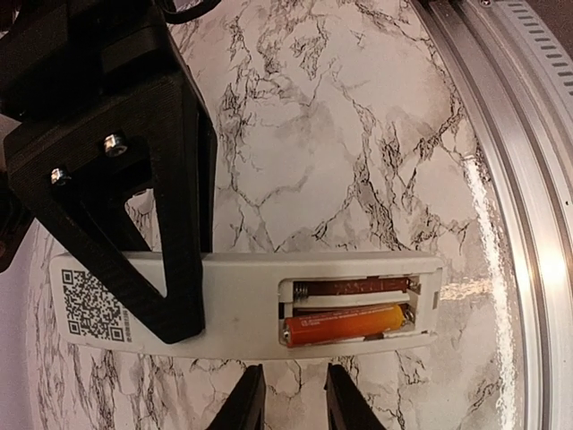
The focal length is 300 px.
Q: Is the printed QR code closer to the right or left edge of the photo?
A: Left
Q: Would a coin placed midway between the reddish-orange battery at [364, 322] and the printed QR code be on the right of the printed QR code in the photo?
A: Yes
